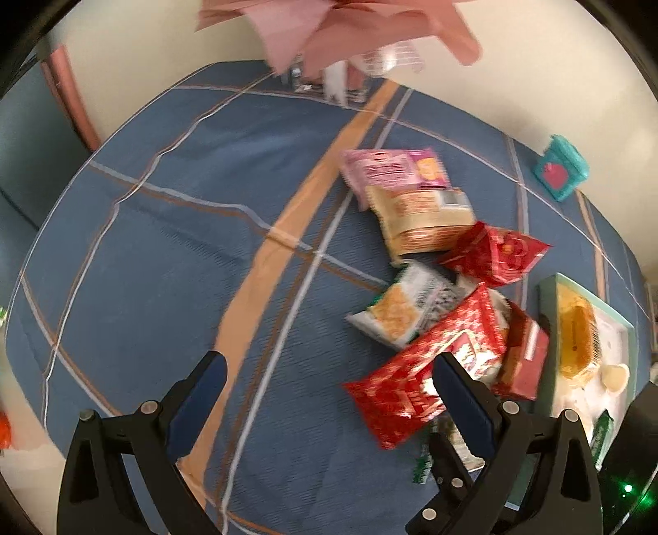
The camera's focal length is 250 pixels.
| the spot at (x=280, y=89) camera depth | 29.4 centimeters |
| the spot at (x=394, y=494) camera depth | 12.7 centimeters |
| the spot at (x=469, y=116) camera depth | 31.5 centimeters |
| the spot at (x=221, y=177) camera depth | 21.5 centimeters |
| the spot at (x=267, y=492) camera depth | 12.3 centimeters |
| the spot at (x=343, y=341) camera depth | 16.9 centimeters |
